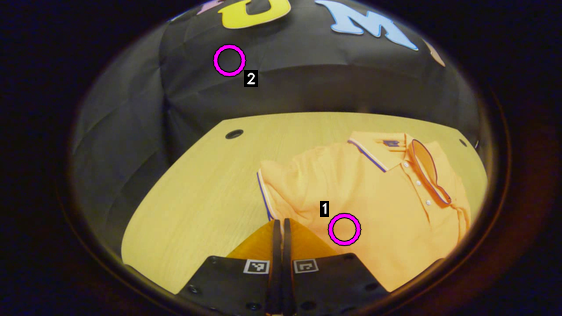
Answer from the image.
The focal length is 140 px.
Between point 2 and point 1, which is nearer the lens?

Point 1 is closer.

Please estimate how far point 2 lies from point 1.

Somewhere around 67.4 centimeters.

